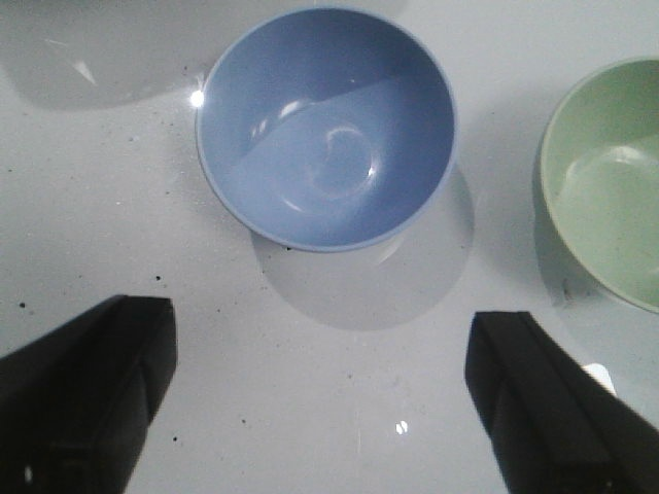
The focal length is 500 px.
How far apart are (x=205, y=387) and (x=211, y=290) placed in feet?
0.17

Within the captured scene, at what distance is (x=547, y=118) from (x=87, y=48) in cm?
29.8

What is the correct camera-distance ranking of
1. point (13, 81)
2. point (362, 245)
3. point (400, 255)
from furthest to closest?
point (13, 81) → point (400, 255) → point (362, 245)

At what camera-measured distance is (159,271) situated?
11.70 inches

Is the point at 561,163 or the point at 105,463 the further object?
the point at 561,163

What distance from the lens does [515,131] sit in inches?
12.45

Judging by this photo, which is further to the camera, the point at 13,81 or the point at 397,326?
the point at 13,81

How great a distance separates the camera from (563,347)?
28.6 cm

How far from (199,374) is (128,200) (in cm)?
11.3

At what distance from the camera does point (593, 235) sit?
30.0 centimetres

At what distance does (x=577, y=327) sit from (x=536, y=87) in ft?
0.49

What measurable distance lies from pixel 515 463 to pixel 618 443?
0.055ft

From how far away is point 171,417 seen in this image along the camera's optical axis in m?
0.28

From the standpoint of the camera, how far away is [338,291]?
0.29 meters

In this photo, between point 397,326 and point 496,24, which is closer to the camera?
point 397,326

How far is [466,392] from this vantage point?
0.28 meters

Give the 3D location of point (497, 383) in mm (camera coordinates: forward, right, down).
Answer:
(92, 30, 29)

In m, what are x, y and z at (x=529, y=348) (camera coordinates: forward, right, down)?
(0.094, 0.037, 0.023)

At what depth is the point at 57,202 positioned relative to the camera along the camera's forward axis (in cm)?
30.7

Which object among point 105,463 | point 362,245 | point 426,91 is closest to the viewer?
point 105,463

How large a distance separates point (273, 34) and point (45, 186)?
0.547 ft

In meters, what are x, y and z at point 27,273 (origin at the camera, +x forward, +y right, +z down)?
(0.297, -0.177, 0.029)

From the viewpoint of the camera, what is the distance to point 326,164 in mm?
312
